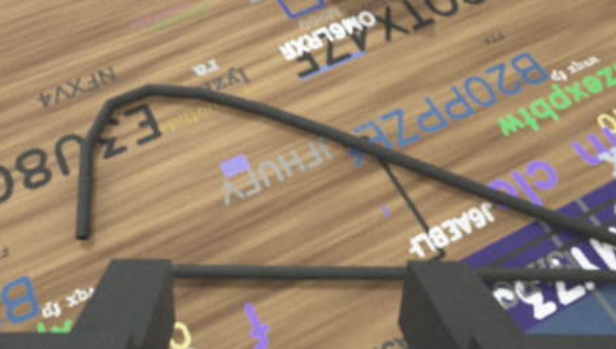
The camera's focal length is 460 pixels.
Depth of the surface at x=478, y=108 from the viewer? Roughly is fine.

171 mm

i need the depth for the surface at x=549, y=173
Roughly is fine.

162 mm

depth from camera for the surface at x=405, y=164
Roughly is fine.

155 mm

Find the real distance, not the image one, between the surface at x=549, y=173 and the surface at x=478, y=108. Roughly is fine.

32 mm

Estimate the camera's range to the surface at x=15, y=220. Roughly is fine.

137 mm

